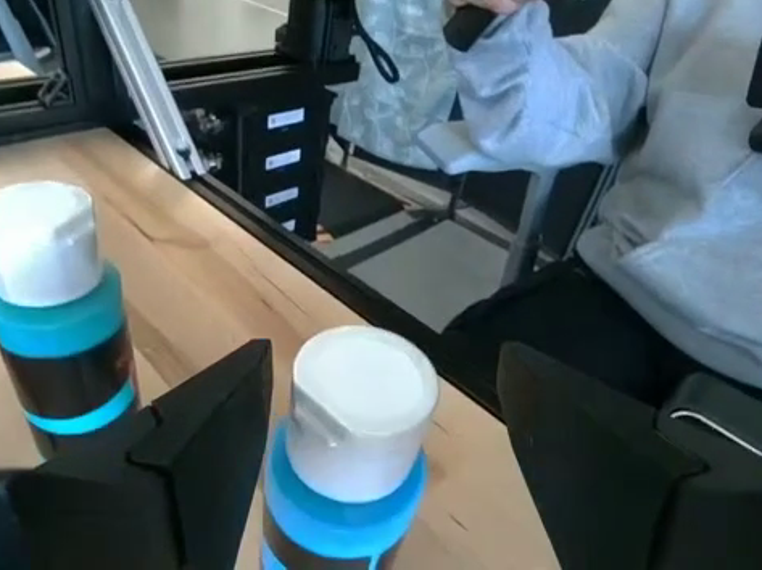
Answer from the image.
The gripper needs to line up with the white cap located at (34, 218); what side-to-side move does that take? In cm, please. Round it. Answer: 8 centimetres left
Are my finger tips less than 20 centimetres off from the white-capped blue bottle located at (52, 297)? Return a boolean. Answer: True
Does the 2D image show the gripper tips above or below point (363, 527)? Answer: Above
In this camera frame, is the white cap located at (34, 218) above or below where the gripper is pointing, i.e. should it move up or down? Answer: Up
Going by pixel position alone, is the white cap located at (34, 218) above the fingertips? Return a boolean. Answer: True
